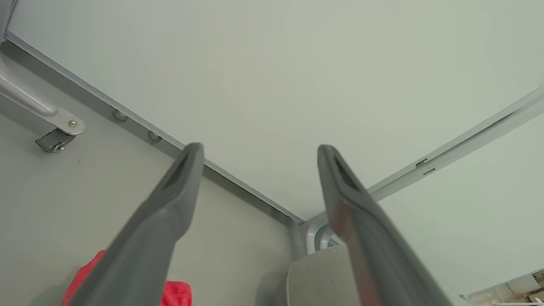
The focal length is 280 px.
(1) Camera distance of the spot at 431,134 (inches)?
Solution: Around 29.5 in.
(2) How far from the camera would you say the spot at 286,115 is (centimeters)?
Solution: The spot at 286,115 sits about 68.1 cm away.
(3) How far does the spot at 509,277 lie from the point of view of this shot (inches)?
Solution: 49.7 in or so.
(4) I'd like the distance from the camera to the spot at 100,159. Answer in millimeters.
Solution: Close to 610 mm.
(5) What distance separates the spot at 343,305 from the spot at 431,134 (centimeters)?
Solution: 47.9 cm or so.
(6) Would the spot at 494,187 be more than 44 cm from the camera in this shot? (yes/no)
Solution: Yes
